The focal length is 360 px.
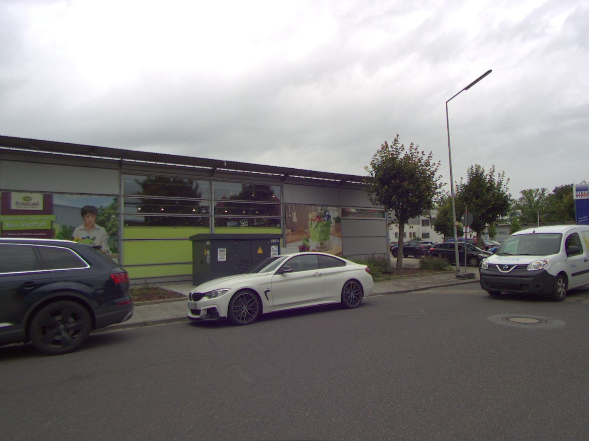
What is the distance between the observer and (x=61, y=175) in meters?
13.6

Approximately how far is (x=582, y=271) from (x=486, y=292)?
2.46 m

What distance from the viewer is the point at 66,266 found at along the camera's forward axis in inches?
221

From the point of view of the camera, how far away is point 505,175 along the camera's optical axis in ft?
78.5

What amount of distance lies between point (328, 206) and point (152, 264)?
9.55 m

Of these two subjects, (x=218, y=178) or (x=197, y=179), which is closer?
(x=218, y=178)

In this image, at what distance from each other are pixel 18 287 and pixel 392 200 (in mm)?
16034

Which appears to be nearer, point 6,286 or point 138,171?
point 6,286

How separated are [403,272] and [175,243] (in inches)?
397

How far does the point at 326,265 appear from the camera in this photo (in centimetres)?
842

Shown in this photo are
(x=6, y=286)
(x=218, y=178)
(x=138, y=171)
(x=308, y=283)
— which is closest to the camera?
(x=6, y=286)

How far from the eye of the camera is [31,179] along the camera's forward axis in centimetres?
1310

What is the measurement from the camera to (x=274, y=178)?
18328 millimetres

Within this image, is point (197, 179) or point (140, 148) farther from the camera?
point (197, 179)

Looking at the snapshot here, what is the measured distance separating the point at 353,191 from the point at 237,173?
7358mm

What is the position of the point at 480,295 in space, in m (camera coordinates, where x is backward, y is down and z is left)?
(-9.03, 1.82, -4.71)

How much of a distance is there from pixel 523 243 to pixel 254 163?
10.9 meters

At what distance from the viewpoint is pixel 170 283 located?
14349mm

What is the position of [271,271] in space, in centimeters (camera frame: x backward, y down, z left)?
(-769, 104, 49)

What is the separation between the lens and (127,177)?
50.7 feet

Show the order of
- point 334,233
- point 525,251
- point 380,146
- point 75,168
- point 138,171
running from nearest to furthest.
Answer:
point 525,251 < point 75,168 < point 138,171 < point 380,146 < point 334,233

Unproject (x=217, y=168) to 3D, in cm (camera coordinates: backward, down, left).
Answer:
(-1659, -229, 352)

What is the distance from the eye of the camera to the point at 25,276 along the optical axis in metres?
5.29
